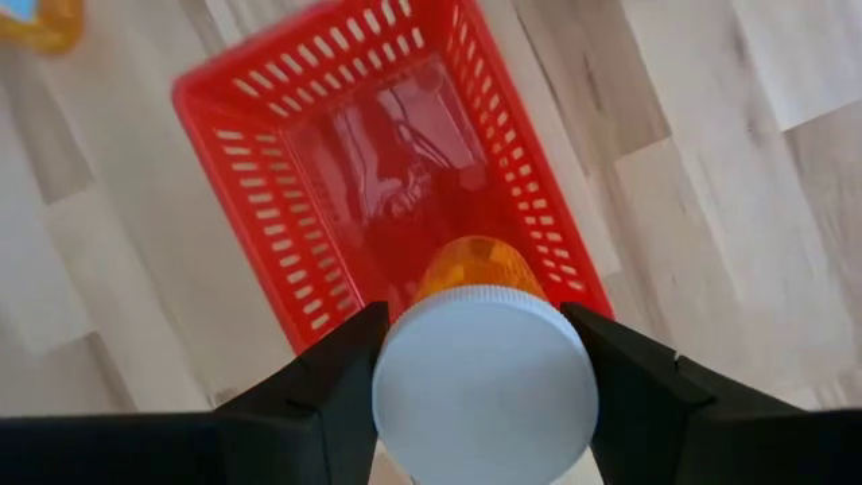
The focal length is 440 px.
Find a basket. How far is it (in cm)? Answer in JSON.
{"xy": [354, 119], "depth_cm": 20.9}
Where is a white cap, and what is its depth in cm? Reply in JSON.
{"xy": [486, 395], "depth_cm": 8.4}
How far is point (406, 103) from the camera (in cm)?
20.6
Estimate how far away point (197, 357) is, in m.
0.233
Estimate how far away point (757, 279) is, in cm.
20.5
